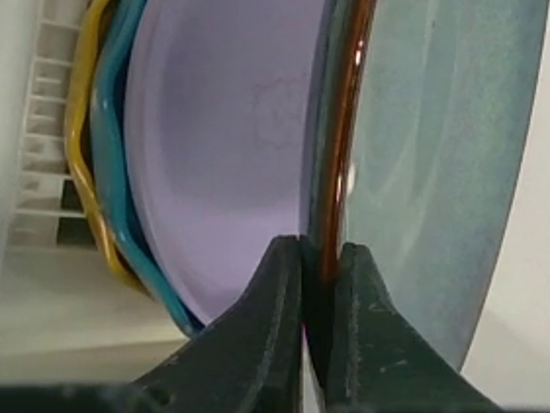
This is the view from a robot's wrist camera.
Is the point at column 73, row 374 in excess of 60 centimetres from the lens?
No.
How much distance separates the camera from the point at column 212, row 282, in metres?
0.310 metres.
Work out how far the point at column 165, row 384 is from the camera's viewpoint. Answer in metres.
About 0.082 metres.
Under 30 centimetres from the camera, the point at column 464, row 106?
Yes.
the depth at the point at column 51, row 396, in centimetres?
Looks like 3.6 centimetres.
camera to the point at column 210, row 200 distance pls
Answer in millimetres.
309 millimetres, roughly.
